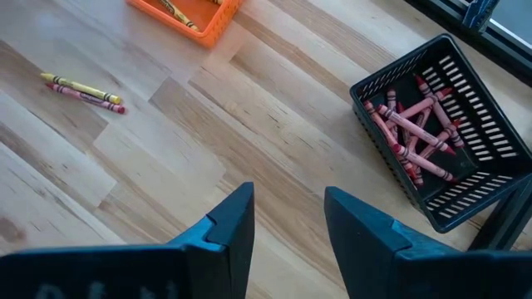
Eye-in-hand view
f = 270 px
Question: For the longest reach from an image edge to the red crayon at (426, 136), should the arm enter from the right or left edge?
Answer: left

Question: Want the black basket at (490, 165) farther from the image centre? Push it from which side, right or left?
Answer: left

Question: To slide the yellow crayon at (48, 77) toward the red crayon at (426, 136), which way should I push it, right or left, from the camera's view?
Answer: right

